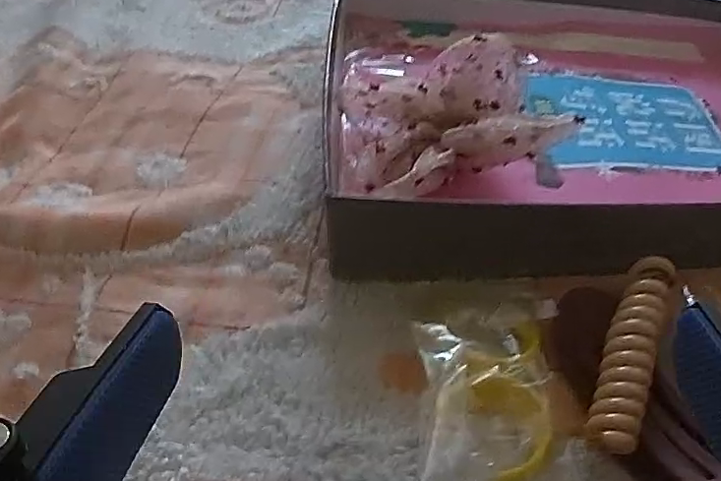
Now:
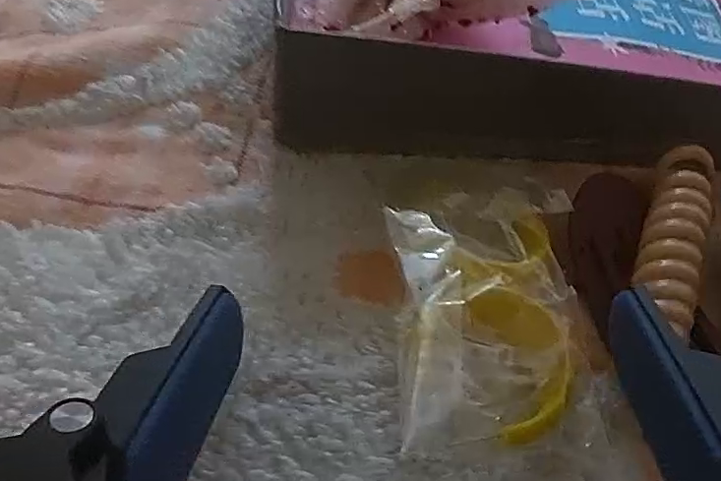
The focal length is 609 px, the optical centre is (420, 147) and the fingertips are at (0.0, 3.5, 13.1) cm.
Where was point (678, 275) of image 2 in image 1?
[635, 362]
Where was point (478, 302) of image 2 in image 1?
[479, 386]
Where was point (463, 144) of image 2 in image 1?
[476, 269]
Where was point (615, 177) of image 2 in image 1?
[590, 289]
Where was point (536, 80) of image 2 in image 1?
[530, 218]
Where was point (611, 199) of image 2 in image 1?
[586, 306]
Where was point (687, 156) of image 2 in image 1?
[650, 266]
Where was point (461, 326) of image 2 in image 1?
[465, 402]
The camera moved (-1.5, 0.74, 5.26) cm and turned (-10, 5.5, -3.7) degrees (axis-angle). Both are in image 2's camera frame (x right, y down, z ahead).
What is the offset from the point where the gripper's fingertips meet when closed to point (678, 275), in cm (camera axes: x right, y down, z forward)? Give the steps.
Match in image 1: (635, 362)
Lens distortion: large, but it has little effect on this depth
Without the rotation = (635, 362) rotated by (10, -5.5, 3.7) degrees = (553, 255)
Disparity in x = 553 − 678 = -125 px
Pixels from centre = 553 − 420 = 133 px
Depth = (focal length × move right − pixels from centre × move ahead) ÷ disparity = (609 × (-1.5) − 133 × 5.26) ÷ (-125) = (-913.5 − 699.58) ÷ (-125) = -1613.08 ÷ (-125) = 12.9 cm
Right of the camera ≈ 5.9 cm
Down from the camera ≈ 3.0 cm
From the fingertips = (right, down, depth) − fingertips = (5.9, 3.0, 12.9) − (0.0, 3.5, 13.1) = (5.9, -0.5, -0.2) cm
Would closing now pinch that exact spot? no
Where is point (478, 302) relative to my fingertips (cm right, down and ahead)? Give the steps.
Match in image 1: (479, 386)
Lens distortion: small
Without the rotation = (479, 386) rotated by (10, -5.5, 3.7) degrees = (407, 271)
Disparity in x = 407 − 478 = -71 px
Pixels from centre = 407 − 420 = -13 px
Depth = (focal length × move right − pixels from centre × move ahead) ÷ disparity = (609 × (-1.5) − (-13) × 5.26) ÷ (-71) = (-913.5 − (-68.38)) ÷ (-71) = -845.12 ÷ (-71) = 11.9 cm
Right of the camera = (x − centre x) × depth ÷ focal length = (478 − 420) × 11.9 ÷ 609 = 1.1 cm
Down from the camera = (y − centre y) × depth ÷ focal length = (302 − 147) × 11.9 ÷ 609 = 3.0 cm
From the fingertips = (right, down, depth) − fingertips = (1.1, 3.0, 11.9) − (0.0, 3.5, 13.1) = (1.1, -0.5, -1.2) cm
Would closing now pinch that exact spot? yes
